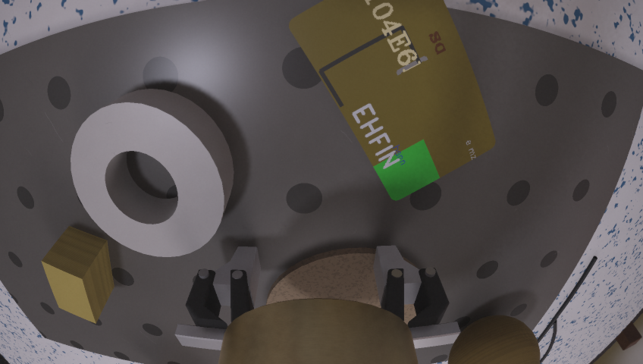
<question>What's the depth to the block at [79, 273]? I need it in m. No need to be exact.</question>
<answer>Roughly 0.11 metres.</answer>
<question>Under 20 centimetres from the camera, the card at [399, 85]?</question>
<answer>Yes.</answer>
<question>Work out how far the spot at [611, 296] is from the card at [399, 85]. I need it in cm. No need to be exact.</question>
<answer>Roughly 36 centimetres.</answer>
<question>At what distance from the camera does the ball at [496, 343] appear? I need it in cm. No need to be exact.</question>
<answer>Roughly 15 centimetres.</answer>
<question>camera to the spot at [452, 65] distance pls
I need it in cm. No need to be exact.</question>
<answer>Roughly 11 centimetres.</answer>
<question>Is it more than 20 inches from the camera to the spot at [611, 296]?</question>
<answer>No.</answer>
